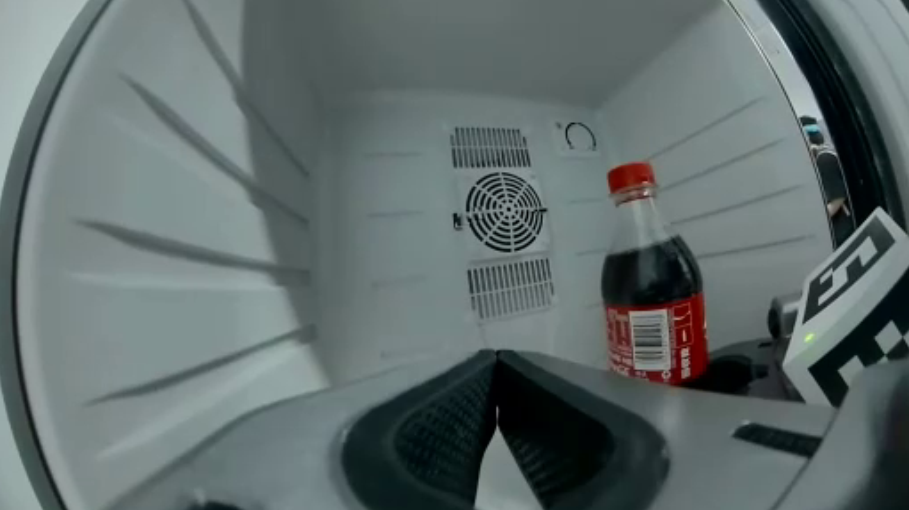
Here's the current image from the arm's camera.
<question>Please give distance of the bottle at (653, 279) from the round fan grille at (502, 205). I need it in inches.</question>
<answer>It comes to 7 in.</answer>
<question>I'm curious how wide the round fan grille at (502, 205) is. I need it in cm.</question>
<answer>8 cm</answer>
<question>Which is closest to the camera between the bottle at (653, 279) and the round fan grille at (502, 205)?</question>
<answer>Pretty sure it's the bottle.</answer>
